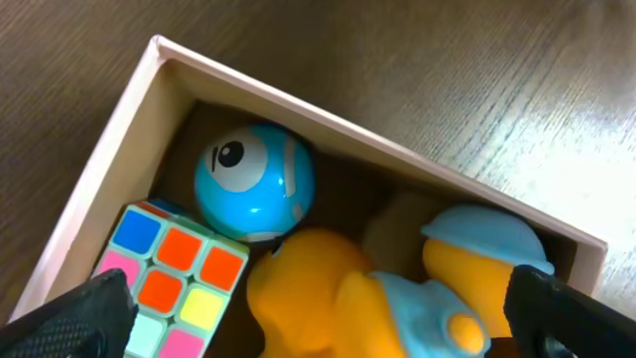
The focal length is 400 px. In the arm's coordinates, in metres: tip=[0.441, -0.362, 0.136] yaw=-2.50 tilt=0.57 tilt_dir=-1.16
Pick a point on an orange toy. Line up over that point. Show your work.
Orange toy: at (299, 273)
Spot straight below the gripper: (291, 238)
Gap right in the picture ≈ 0.003 m
Gap up in the picture ≈ -0.015 m
Picture right, in the arm's axes = (cos(yaw), sin(yaw)) = (cos(-2.50), sin(-2.50)) = (-0.801, -0.598)
Picture up, in the arm's axes = (-sin(yaw), cos(yaw)) = (0.598, -0.801)
Move = gap right * picture right + gap up * picture up = 0.003 * (-0.801, -0.598) + (-0.015) * (0.598, -0.801) = (-0.011, 0.010) m
Target = tip + move = (0.441, -0.362) + (-0.011, 0.010) = (0.430, -0.352) m
Distance to move = sqrt((-0.011)^2 + 0.010^2) = 0.015 m
Lined up before the move (within 0.02 m)? 0.015 < 0.02, so yes
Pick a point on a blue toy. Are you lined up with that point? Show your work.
Blue toy: at (253, 170)
Spot straight below the gripper: (291, 238)
Gap right in the picture ≈ -0.019 m
Gap up in the picture ≈ 0.032 m
Picture right, in the arm's axes = (cos(yaw), sin(yaw)) = (cos(-2.50), sin(-2.50)) = (-0.801, -0.598)
Picture up, in the arm's axes = (-sin(yaw), cos(yaw)) = (0.598, -0.801)
Move = gap right * picture right + gap up * picture up = -0.019 * (-0.801, -0.598) + 0.032 * (0.598, -0.801) = (0.034, -0.014) m
Target = tip + move = (0.441, -0.362) + (0.034, -0.014) = (0.475, -0.376) m
Distance to move = sqrt(0.034^2 + (-0.014)^2) = 0.037 m
Lined up (within 0.02 m)? 0.037 >= 0.02, so no
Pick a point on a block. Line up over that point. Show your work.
Block: at (161, 287)
Spot straight below the gripper: (291, 238)
Gap right in the picture ≈ -0.056 m
Gap up in the picture ≈ -0.018 m
Picture right, in the arm's axes = (cos(yaw), sin(yaw)) = (cos(-2.50), sin(-2.50)) = (-0.801, -0.598)
Picture up, in the arm's axes = (-sin(yaw), cos(yaw)) = (0.598, -0.801)
Move = gap right * picture right + gap up * picture up = -0.056 * (-0.801, -0.598) + (-0.018) * (0.598, -0.801) = (0.034, 0.048) m
Target = tip + move = (0.441, -0.362) + (0.034, 0.048) = (0.475, -0.314) m
Distance to move = sqrt(0.034^2 + 0.048^2) = 0.059 m
Lined up before the move (within 0.02 m)? 0.059 >= 0.02, so no
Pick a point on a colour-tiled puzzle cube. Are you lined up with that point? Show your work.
Colour-tiled puzzle cube: at (181, 262)
Spot straight below the gripper: (291, 238)
Gap right in the picture ≈ -0.049 m
Gap up in the picture ≈ -0.008 m
Picture right, in the arm's axes = (cos(yaw), sin(yaw)) = (cos(-2.50), sin(-2.50)) = (-0.801, -0.598)
Picture up, in the arm's axes = (-sin(yaw), cos(yaw)) = (0.598, -0.801)
Move = gap right * picture right + gap up * picture up = -0.049 * (-0.801, -0.598) + (-0.008) * (0.598, -0.801) = (0.034, 0.036) m
Target = tip + move = (0.441, -0.362) + (0.034, 0.036) = (0.475, -0.326) m
Distance to move = sqrt(0.034^2 + 0.036^2) = 0.050 m
Lined up (within 0.02 m)? 0.050 >= 0.02, so no
